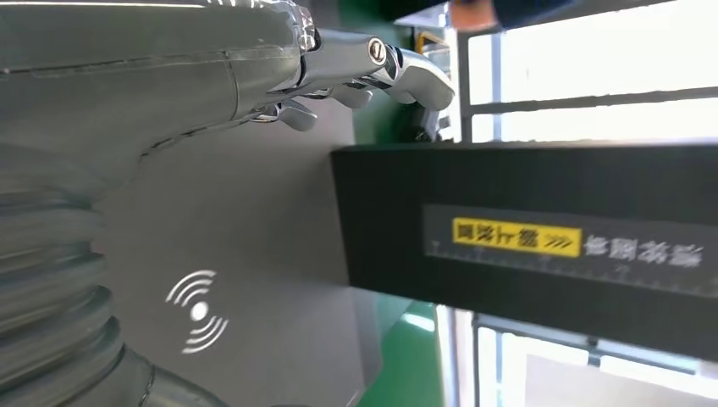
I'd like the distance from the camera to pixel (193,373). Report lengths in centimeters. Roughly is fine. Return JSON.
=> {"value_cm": 23}
